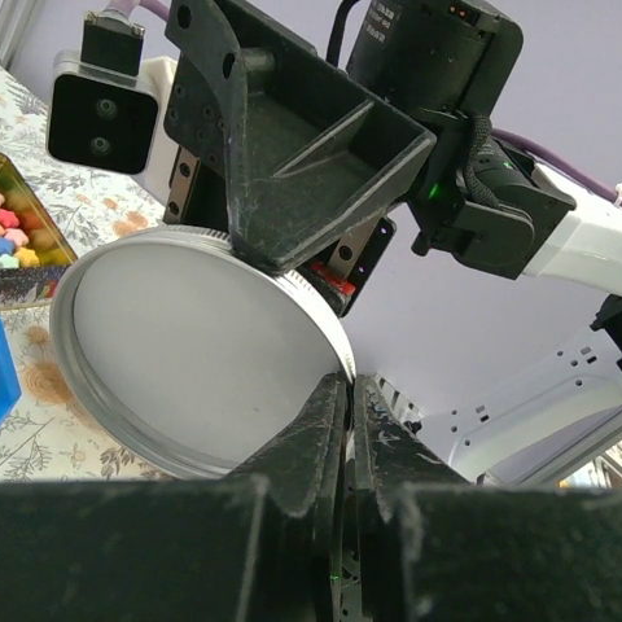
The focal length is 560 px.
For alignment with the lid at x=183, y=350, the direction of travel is left.
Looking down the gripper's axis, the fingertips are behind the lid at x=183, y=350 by 0.3 inches.
